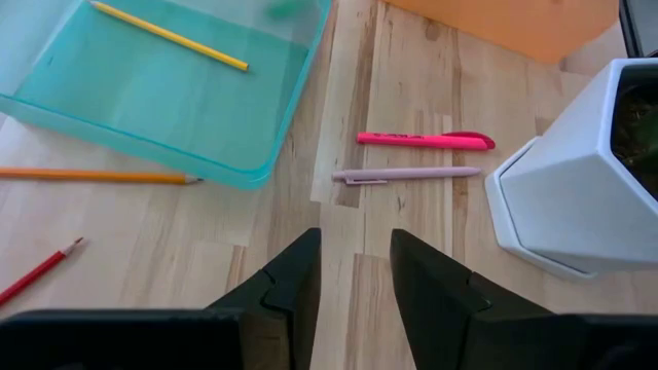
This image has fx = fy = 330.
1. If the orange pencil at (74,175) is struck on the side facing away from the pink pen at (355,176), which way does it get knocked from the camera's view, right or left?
right
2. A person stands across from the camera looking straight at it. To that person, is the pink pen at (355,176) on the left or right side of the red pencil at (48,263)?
left
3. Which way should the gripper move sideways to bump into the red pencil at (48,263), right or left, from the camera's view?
left
